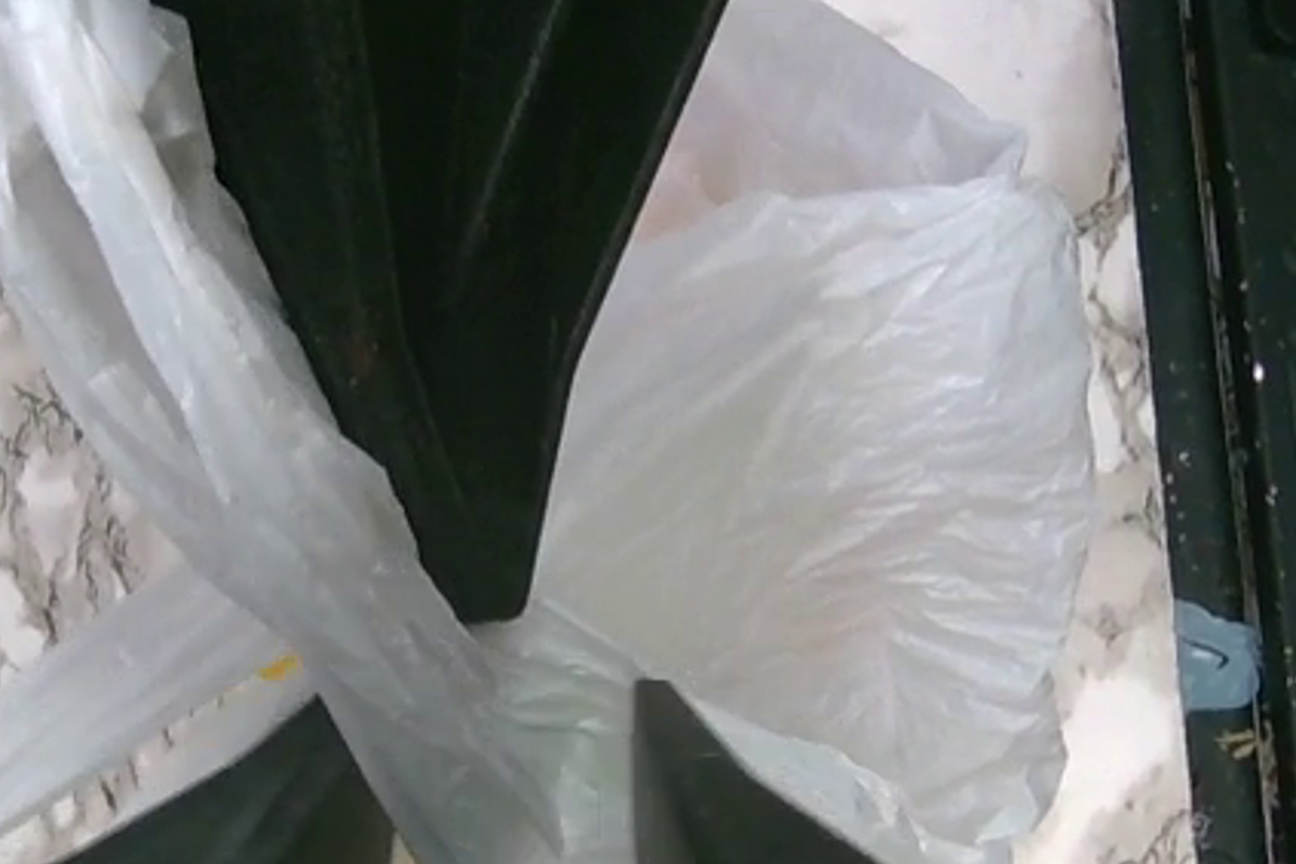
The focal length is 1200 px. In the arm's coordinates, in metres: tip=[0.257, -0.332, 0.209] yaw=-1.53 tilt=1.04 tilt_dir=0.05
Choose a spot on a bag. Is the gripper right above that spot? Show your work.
Bag: pixel (825, 497)
Going straight down, the gripper lands at: (552, 735)
Gap right in the image: about 0.057 m
Gap up in the image: about 0.044 m
Image right, in the arm's axes = (cos(yaw), sin(yaw)) = (cos(-1.53), sin(-1.53)) = (0.041, -0.999)
Image up, in the arm's axes = (-sin(yaw), cos(yaw)) = (0.999, 0.041)
Move = gap right * image right + gap up * image up = 0.057 * (0.041, -0.999) + 0.044 * (0.999, 0.041) = (0.046, -0.055) m
Goal = tip + move = (0.257, -0.332) + (0.046, -0.055) = (0.303, -0.387) m
Length of the move = sqrt(0.046^2 + (-0.055)^2) = 0.072 m
Lined up (within 0.02 m)? 0.072 >= 0.02, so no
